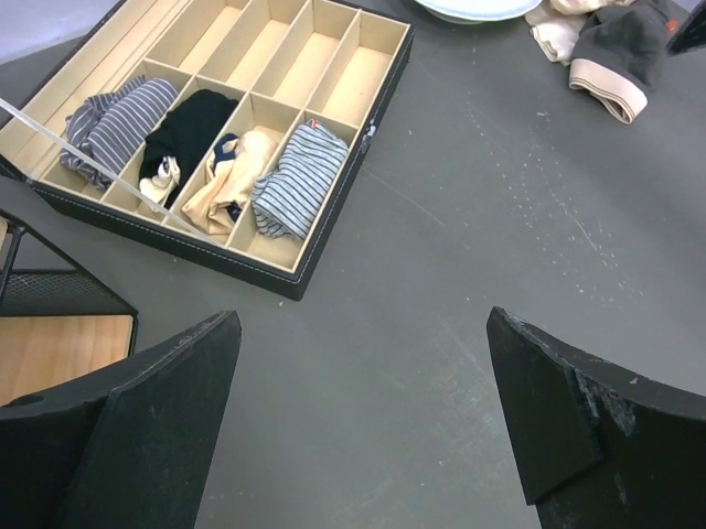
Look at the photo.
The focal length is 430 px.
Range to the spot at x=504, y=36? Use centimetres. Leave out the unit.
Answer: 55.1
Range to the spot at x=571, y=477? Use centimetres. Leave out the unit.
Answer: 8.9
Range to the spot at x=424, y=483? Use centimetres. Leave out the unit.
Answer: 33.0
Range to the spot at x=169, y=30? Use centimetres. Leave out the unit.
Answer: 45.3
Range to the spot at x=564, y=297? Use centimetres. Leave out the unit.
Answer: 40.3
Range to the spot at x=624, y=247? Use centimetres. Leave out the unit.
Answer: 42.9
